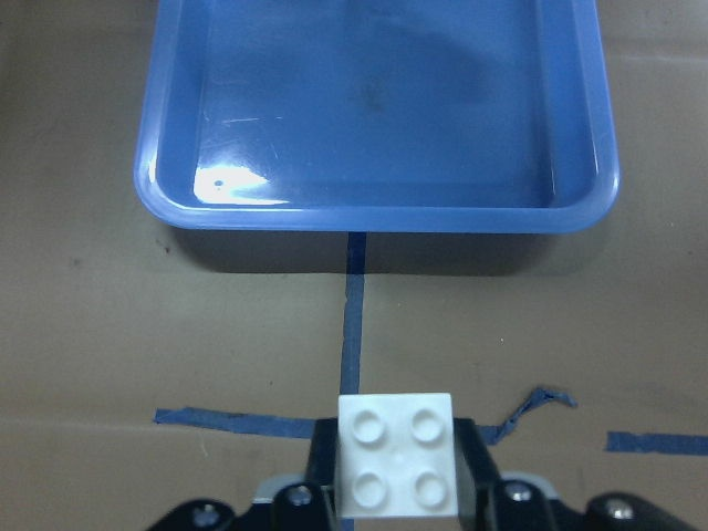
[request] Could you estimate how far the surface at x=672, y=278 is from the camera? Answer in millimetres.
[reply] It's about 291 millimetres away.
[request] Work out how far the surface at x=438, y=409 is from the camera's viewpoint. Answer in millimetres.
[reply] Depth: 147 millimetres.
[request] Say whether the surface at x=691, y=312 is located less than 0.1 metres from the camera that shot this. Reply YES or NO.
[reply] NO
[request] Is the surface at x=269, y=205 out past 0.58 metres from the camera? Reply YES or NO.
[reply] NO
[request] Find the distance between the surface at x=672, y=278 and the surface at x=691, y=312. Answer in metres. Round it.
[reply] Roughly 0.02 metres.
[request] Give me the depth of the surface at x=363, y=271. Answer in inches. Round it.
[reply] Close to 12 inches.
